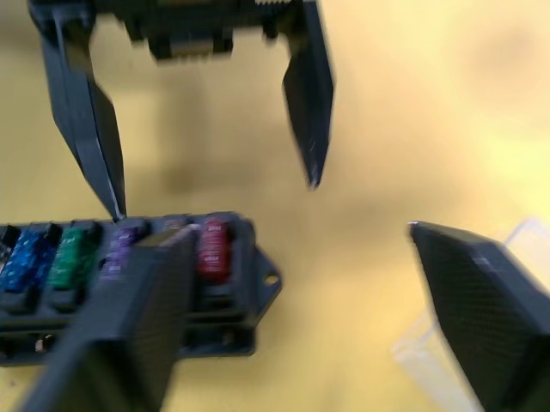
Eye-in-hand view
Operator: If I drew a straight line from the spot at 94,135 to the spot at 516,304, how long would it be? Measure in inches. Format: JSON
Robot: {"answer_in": 5.0}
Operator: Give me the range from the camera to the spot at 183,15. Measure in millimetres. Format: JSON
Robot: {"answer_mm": 129}
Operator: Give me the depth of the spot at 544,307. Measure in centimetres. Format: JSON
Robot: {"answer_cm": 6.1}
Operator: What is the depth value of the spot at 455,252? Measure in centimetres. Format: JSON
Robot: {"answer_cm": 7.9}
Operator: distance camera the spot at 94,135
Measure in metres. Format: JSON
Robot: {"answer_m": 0.115}
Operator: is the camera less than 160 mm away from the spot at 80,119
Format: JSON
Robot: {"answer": true}
